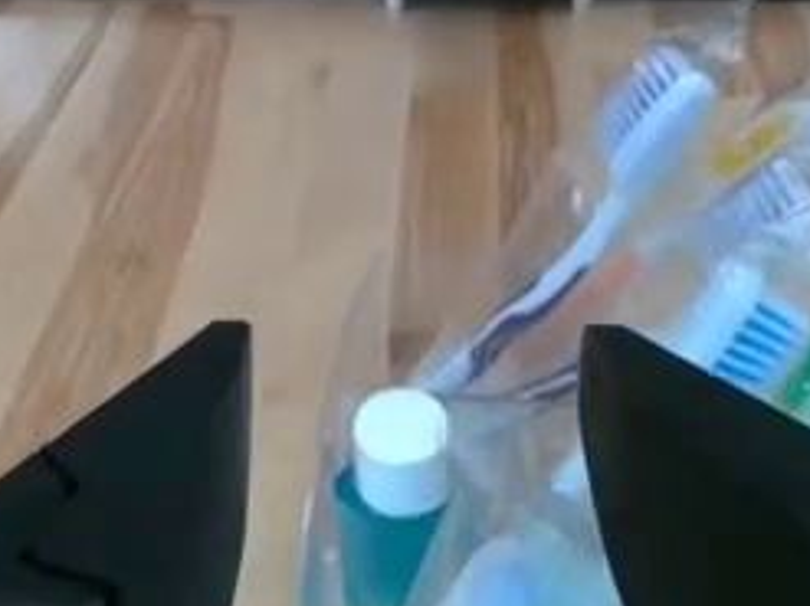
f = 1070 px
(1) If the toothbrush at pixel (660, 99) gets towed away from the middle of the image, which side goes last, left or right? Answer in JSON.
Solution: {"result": "left"}
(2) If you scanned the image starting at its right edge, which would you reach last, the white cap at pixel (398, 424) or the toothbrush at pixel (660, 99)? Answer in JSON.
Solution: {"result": "the white cap"}
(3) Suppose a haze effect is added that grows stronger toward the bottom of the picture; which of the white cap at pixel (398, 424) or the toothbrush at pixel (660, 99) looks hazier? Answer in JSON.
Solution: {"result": "the white cap"}
